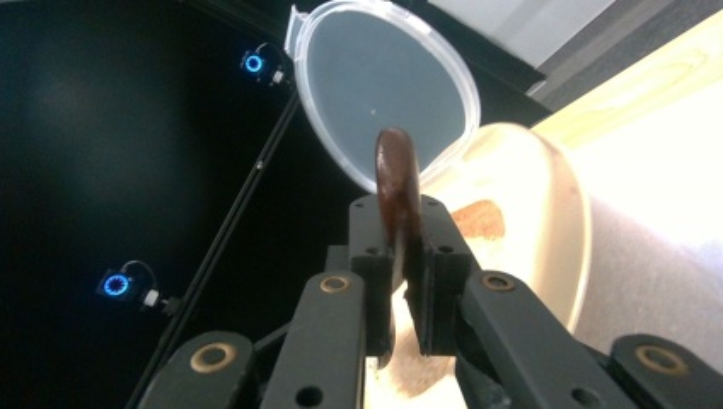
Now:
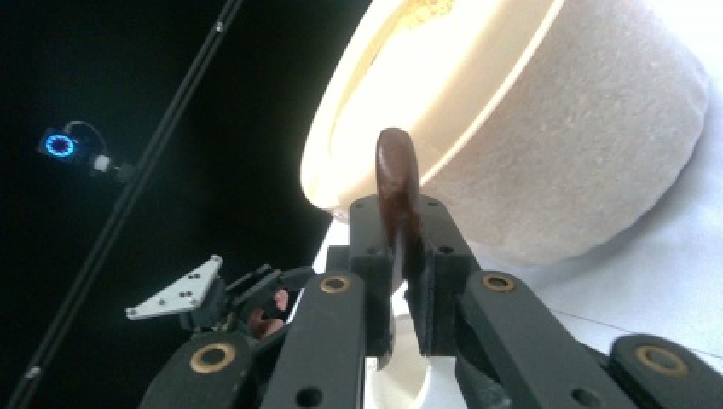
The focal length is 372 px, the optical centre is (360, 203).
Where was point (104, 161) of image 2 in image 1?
[154, 295]
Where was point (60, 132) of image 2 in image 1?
[117, 272]
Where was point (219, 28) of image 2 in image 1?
[259, 165]
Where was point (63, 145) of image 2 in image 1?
[119, 284]
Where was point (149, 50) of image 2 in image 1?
[198, 190]
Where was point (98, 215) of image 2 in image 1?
[143, 351]
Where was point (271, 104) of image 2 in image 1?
[307, 227]
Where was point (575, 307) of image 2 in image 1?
out of view
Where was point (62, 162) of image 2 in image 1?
[116, 301]
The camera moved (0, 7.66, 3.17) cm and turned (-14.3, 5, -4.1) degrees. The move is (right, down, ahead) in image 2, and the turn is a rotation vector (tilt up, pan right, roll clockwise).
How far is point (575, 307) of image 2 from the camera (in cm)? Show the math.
Same point in image 1: out of view, so can't triangulate
Depth ≈ 20.3 cm
